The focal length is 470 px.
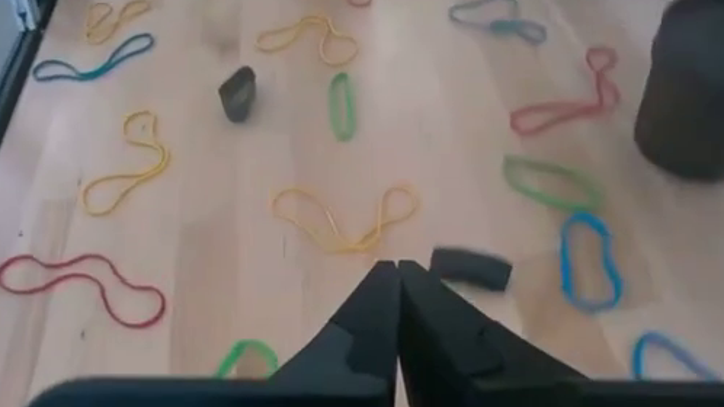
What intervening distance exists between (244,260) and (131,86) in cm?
24.8

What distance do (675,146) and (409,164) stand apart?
0.190m

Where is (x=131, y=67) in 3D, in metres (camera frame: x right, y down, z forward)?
(-0.240, -0.141, 0.487)

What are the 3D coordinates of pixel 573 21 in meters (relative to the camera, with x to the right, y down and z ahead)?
(0.208, -0.180, 0.477)

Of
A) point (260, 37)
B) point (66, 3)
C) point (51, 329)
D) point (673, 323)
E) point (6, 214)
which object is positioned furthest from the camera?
point (66, 3)

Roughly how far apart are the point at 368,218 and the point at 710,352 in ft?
0.761

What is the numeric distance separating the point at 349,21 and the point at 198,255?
296mm

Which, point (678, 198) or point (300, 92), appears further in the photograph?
point (300, 92)

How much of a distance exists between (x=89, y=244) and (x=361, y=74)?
0.914ft

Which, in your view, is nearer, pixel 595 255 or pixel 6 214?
pixel 595 255

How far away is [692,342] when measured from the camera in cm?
29.4

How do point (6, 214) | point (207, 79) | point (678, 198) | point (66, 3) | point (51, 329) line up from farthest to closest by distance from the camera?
point (66, 3) → point (207, 79) → point (6, 214) → point (678, 198) → point (51, 329)

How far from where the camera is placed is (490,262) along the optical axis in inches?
12.43

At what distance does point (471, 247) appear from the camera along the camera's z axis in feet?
1.122

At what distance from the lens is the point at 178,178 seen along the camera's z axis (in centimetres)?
39.8

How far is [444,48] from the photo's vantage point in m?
0.468

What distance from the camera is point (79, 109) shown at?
0.456 meters

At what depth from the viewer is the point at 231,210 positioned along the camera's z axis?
1.231 feet

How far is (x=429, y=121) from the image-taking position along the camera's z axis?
41.5cm

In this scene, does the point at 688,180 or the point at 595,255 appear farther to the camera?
the point at 688,180

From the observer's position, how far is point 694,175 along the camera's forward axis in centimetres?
35.3

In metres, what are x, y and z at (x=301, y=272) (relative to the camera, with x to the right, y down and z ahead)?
(-0.044, 0.049, 0.339)

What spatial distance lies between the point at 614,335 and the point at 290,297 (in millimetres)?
211
